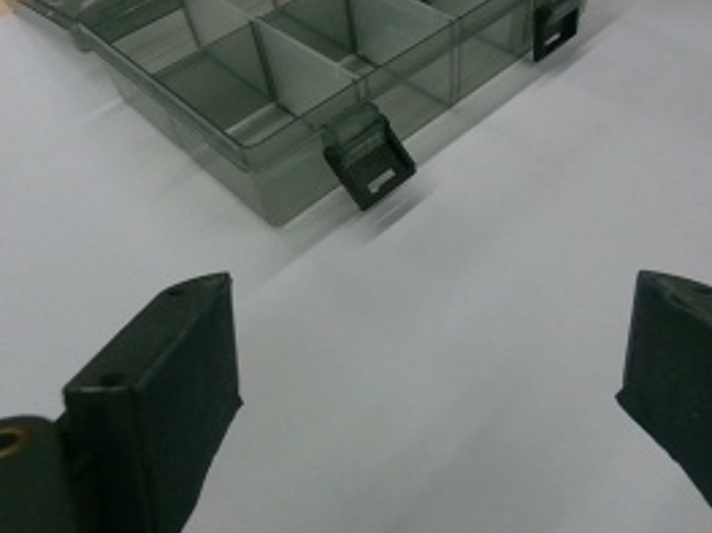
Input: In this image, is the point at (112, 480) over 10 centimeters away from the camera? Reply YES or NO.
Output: NO.
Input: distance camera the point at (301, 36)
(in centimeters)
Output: 25.6 centimeters.
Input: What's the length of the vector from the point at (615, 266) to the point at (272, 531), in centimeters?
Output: 13.7 centimeters.
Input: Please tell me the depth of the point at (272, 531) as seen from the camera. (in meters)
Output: 0.158 meters.
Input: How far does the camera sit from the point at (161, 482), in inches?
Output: 2.8 inches.
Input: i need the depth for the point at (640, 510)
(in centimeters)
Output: 14.9 centimeters.
